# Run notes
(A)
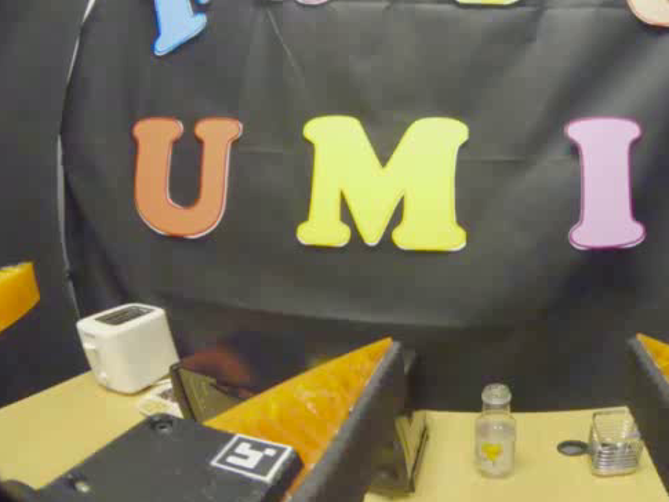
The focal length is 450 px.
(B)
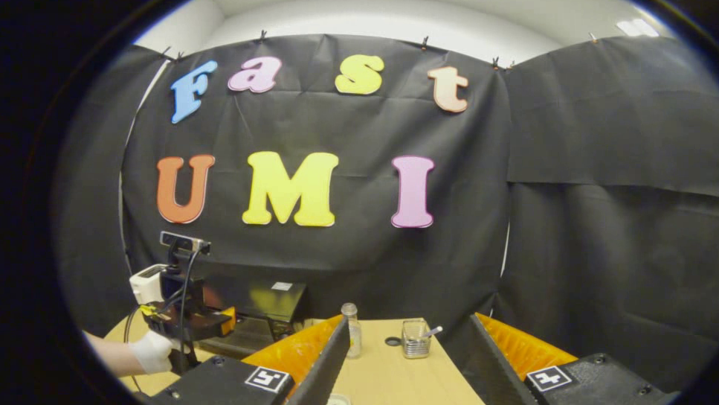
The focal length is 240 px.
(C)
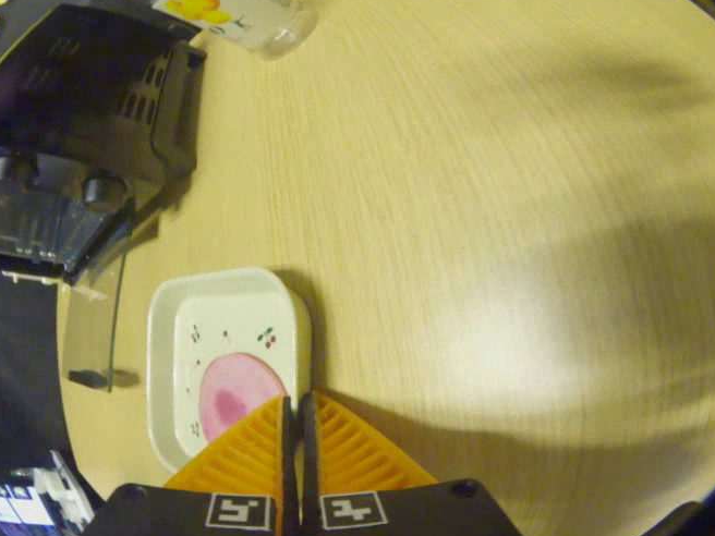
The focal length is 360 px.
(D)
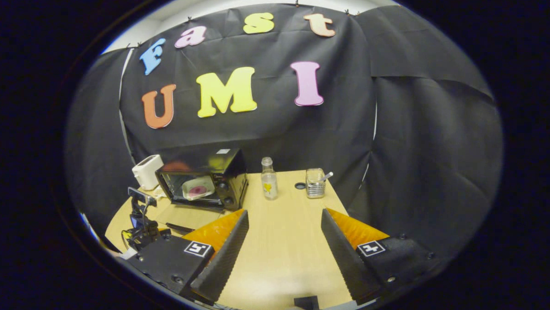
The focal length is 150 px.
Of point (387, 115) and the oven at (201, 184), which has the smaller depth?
oven at (201, 184)
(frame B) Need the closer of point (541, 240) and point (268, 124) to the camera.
point (541, 240)
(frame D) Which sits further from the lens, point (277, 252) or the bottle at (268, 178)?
bottle at (268, 178)
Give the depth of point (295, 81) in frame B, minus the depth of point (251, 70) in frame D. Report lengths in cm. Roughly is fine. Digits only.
20
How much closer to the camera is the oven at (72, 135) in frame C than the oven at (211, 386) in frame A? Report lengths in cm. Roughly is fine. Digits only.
46
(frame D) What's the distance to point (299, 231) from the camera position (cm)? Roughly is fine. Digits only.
39
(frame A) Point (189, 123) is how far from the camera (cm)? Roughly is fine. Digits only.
94
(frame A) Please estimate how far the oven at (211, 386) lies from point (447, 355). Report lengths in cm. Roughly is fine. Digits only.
50
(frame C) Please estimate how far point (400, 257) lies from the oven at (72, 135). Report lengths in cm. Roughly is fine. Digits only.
22
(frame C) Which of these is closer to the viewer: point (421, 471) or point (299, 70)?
point (421, 471)
